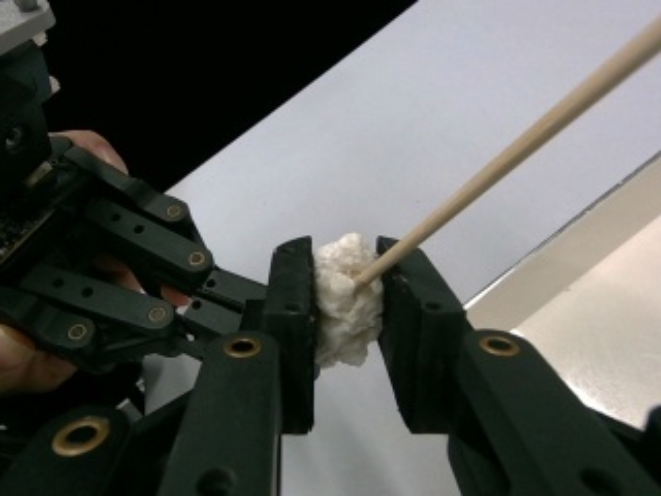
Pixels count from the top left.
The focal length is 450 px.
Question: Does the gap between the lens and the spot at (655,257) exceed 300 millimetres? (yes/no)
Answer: no

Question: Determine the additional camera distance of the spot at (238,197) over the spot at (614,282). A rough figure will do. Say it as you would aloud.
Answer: one hundred ninety-eight millimetres

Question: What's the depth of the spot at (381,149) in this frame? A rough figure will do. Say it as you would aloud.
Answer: two hundred ninety-five millimetres

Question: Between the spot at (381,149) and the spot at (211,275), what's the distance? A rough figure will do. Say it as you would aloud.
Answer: one hundred seventy millimetres

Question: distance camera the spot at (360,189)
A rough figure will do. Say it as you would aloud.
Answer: two hundred seventy-five millimetres

